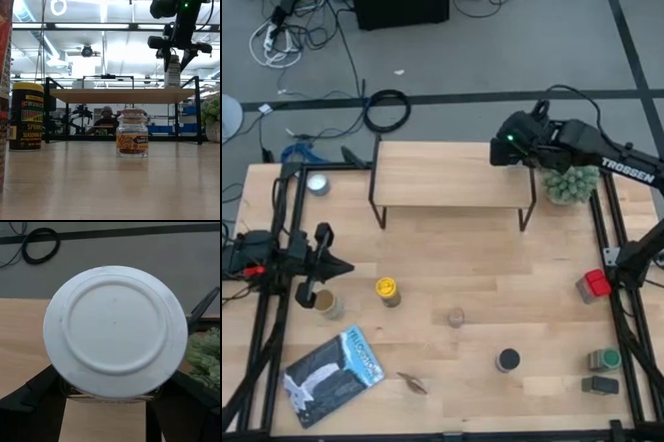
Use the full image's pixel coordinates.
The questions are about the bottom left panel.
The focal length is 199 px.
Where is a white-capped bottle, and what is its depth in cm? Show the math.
Location: (115, 323)
Edge pixels: (43, 332), (187, 332)
Apparent size = 187 - 43 = 144 px
Actual size: about 4.8 cm
Distance = focal length * actual size / apparent size = 199 * 4.8 / 144 = 6.6 cm
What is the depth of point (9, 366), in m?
0.198
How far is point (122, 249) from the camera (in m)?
1.394
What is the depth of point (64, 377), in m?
0.063
